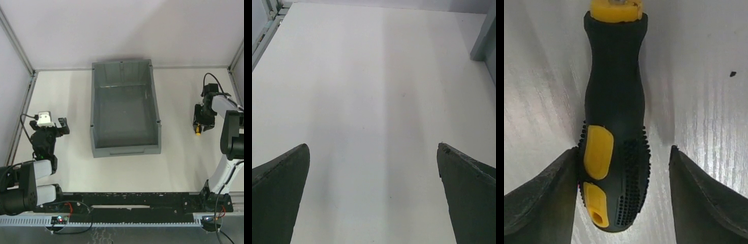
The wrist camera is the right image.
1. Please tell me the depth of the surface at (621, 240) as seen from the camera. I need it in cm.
20.2 centimeters
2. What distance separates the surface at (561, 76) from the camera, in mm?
133 millimeters
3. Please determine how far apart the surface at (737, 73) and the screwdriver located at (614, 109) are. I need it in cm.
5.1 centimeters
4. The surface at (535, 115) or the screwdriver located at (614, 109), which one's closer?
the screwdriver located at (614, 109)
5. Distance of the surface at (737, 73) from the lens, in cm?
13.0 centimeters
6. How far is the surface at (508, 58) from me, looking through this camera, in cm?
12.8 centimeters
